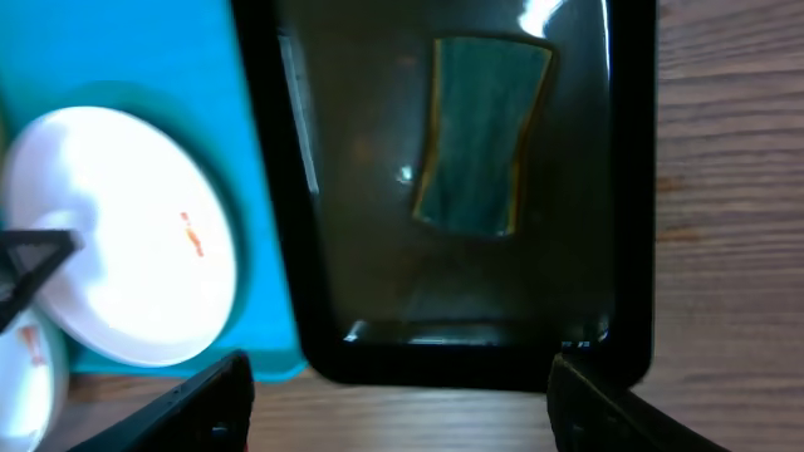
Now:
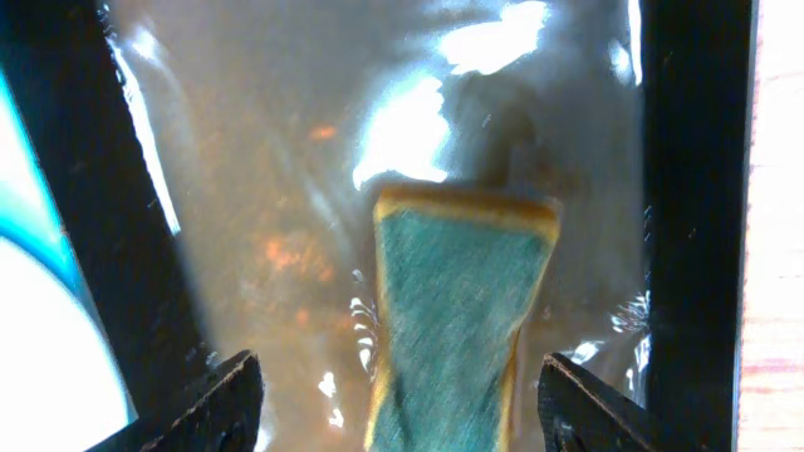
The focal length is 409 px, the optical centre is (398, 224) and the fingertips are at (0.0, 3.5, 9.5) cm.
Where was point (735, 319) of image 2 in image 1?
[654, 119]
